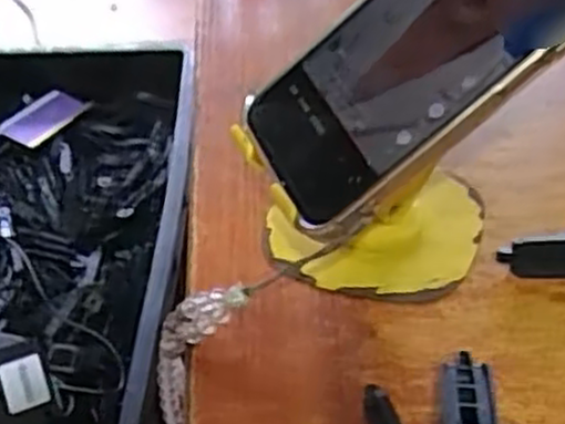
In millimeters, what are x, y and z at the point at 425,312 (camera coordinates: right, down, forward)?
(58, 41, 337)

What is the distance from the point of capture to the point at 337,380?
314 mm

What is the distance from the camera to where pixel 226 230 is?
383 millimetres

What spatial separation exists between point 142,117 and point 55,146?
109mm

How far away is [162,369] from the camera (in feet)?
1.106

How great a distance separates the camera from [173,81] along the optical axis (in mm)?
1038

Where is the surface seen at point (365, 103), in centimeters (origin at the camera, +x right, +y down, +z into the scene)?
(3.1, -4.0, 32.0)

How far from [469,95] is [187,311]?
135mm

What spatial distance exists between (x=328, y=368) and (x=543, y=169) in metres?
0.159

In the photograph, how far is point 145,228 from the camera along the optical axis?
2.884 feet

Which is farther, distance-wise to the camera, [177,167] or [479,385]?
[177,167]

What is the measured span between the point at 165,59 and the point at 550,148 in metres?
0.697

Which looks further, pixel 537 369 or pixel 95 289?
pixel 95 289

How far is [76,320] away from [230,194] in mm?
435

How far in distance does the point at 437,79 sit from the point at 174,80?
0.761 metres

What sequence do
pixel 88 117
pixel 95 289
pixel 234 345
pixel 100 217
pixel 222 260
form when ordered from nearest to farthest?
pixel 234 345 → pixel 222 260 → pixel 95 289 → pixel 100 217 → pixel 88 117

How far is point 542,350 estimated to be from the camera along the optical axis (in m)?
0.319

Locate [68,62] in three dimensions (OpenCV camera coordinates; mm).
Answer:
(-259, -180, 1063)

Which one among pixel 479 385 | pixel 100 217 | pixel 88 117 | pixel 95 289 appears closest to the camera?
pixel 479 385

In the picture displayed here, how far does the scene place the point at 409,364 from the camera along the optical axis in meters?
0.317

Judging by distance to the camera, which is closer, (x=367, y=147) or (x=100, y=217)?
(x=367, y=147)

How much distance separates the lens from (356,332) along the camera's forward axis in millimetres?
332

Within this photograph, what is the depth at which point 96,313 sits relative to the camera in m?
0.793
